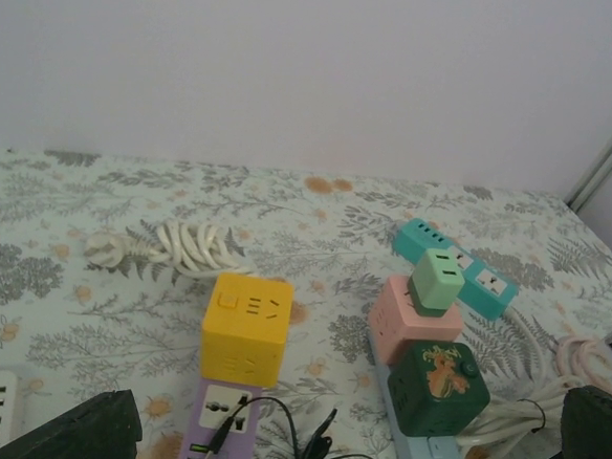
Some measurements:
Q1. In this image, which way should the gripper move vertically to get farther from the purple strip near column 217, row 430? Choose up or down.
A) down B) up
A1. B

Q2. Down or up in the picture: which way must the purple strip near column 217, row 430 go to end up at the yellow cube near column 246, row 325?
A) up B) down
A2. A

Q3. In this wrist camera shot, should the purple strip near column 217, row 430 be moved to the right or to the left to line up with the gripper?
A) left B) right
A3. B

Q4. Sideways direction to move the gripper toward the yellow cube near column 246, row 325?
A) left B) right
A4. A

